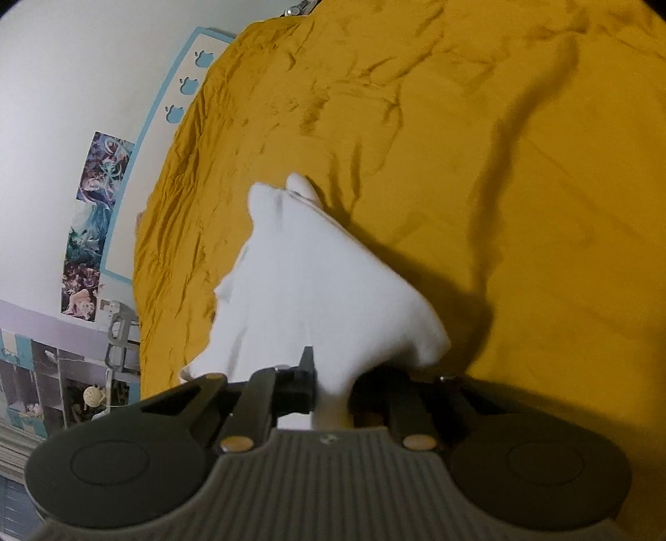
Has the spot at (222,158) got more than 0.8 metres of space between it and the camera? Yes
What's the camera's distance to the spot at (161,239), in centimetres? 131.5 centimetres
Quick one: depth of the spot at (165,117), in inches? 54.9 inches
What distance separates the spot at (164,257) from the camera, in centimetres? 131.2 centimetres
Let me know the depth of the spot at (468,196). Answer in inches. 5.6 inches
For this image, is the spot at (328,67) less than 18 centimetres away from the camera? No
